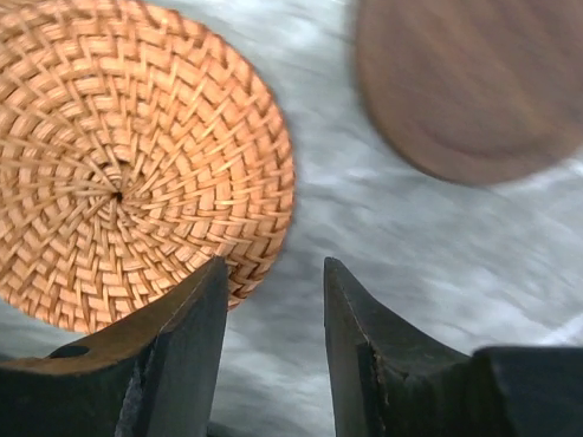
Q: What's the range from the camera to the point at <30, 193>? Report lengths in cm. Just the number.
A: 13.4
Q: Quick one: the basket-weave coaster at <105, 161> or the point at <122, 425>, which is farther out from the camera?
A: basket-weave coaster at <105, 161>
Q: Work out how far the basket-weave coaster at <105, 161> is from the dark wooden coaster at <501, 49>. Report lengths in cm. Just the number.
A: 12.0
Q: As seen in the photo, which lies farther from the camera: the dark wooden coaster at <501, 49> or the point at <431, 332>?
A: point at <431, 332>
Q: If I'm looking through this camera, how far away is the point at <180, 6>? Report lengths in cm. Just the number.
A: 13.1
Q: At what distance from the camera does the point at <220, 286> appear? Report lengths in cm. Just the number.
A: 13.2
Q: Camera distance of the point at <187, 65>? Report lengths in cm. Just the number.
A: 12.9
